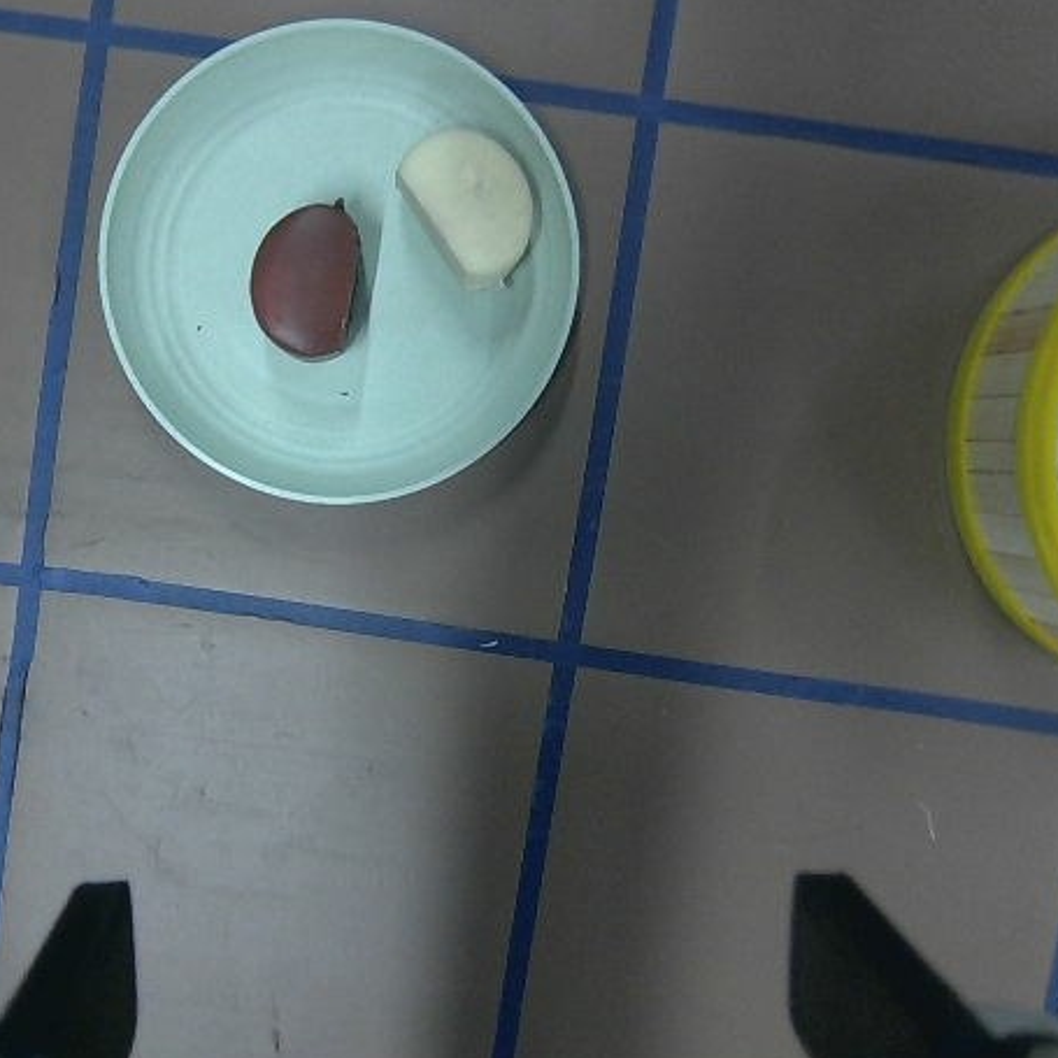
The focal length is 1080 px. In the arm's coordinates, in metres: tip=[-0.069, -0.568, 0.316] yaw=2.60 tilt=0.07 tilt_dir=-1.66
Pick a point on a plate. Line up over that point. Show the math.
Plate: pixel (305, 112)
Spot straight below the gripper: (421, 614)
Offset right in the picture ≈ -0.048 m
Offset up in the picture ≈ 0.219 m
Picture right, in the arm's axes = (cos(yaw), sin(yaw)) = (cos(2.60), sin(2.60)) = (-0.857, 0.516)
Picture up, in the arm's axes = (-sin(yaw), cos(yaw)) = (-0.516, -0.857)
Move = offset right · picture right + offset up · picture up = -0.048 · (-0.857, 0.516) + 0.219 · (-0.516, -0.857) = (-0.072, -0.212) m
New position = tip + move = (-0.069, -0.568) + (-0.072, -0.212) = (-0.141, -0.780) m
Length of the move = √((-0.072)² + (-0.212)²) = 0.224 m
Lined up before moving (within 0.02 m)? 0.224 ≥ 0.02, so no
